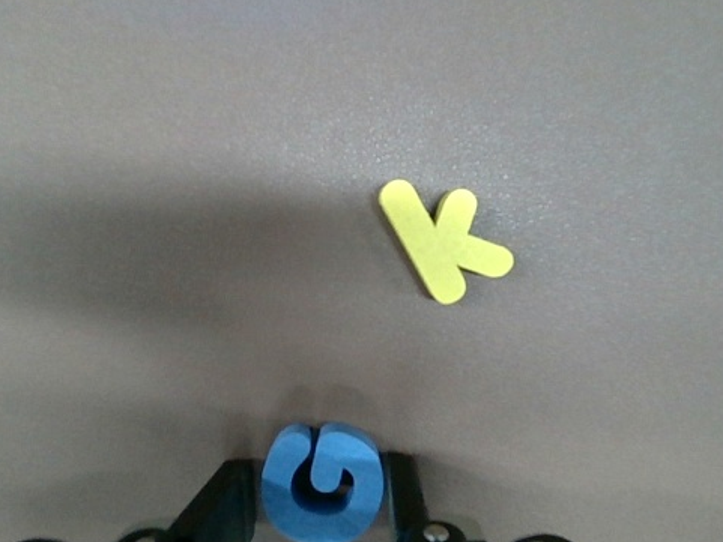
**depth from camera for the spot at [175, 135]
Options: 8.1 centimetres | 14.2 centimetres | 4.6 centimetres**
14.2 centimetres

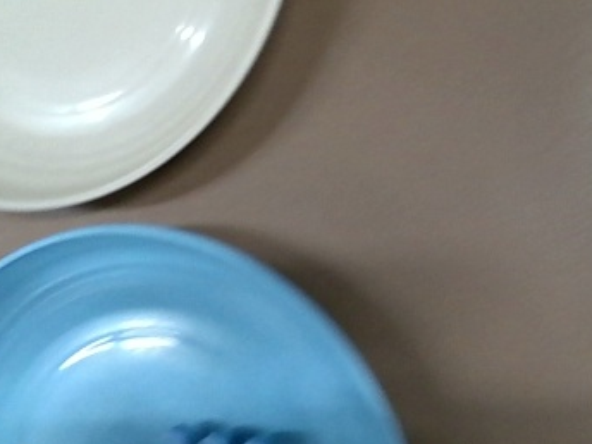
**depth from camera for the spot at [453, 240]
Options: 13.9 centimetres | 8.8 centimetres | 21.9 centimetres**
21.9 centimetres

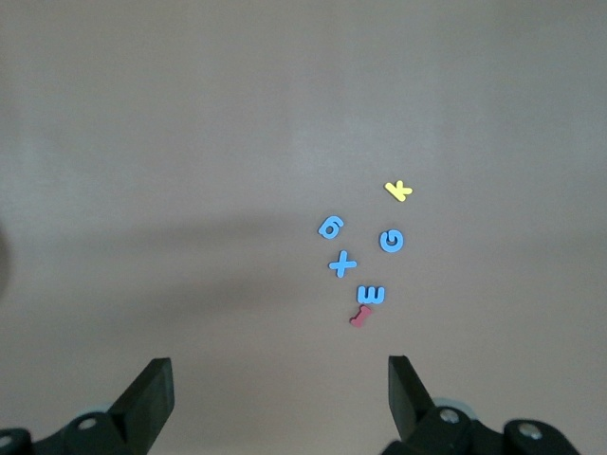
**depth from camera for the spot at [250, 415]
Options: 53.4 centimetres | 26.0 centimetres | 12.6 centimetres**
53.4 centimetres

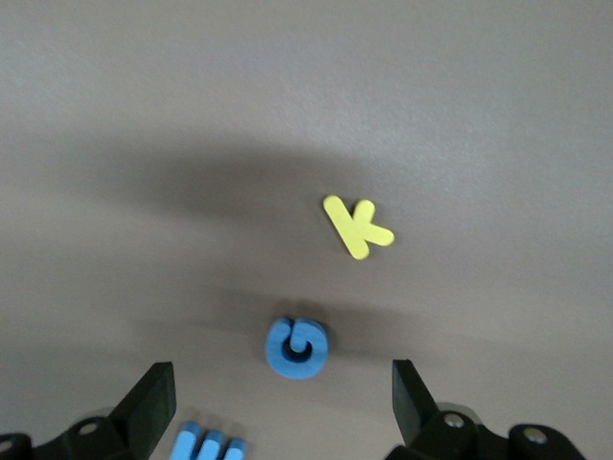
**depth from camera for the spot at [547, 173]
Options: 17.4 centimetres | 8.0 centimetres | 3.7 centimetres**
17.4 centimetres

